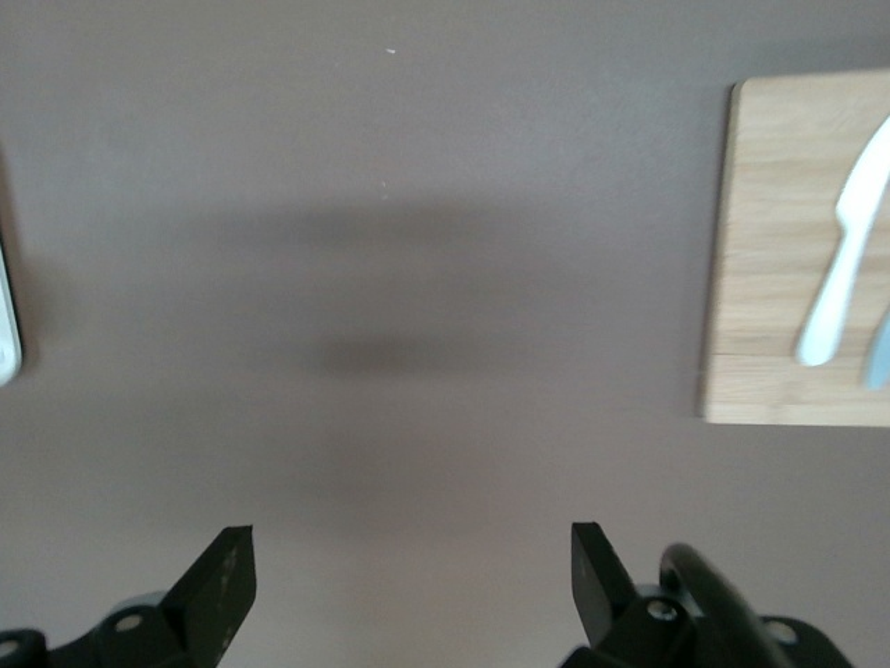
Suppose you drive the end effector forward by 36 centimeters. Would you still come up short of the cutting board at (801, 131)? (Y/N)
N.
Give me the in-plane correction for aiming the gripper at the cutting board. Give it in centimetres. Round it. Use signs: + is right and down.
24, -17
